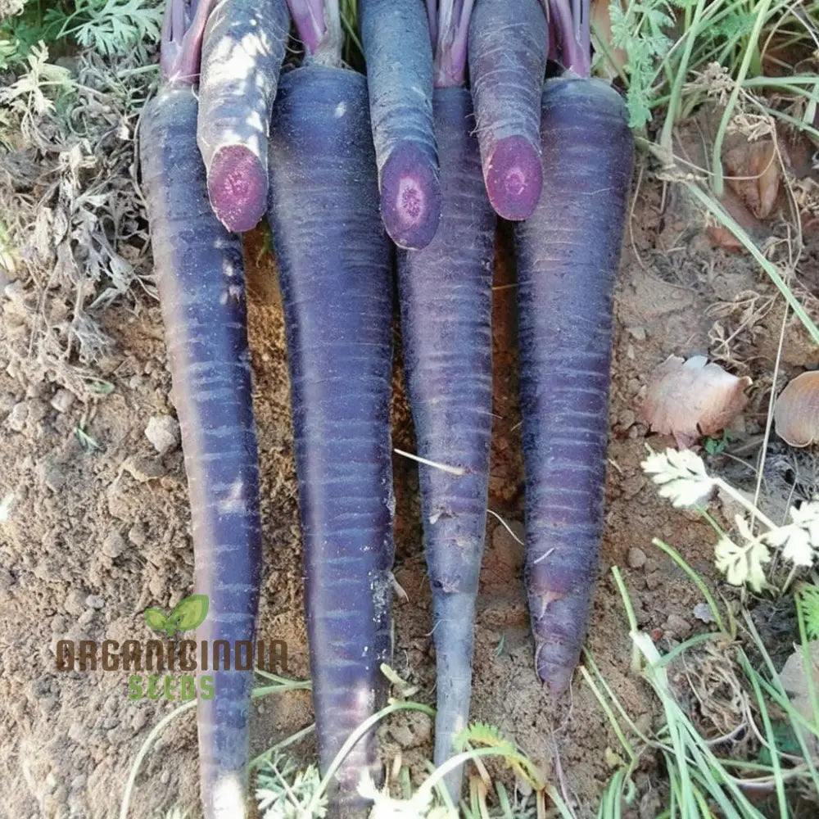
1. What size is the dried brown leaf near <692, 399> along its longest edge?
around 4.2 cm
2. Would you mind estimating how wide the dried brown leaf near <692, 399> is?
Just about 2.9 cm.
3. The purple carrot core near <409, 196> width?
Roughly 2.0 cm.
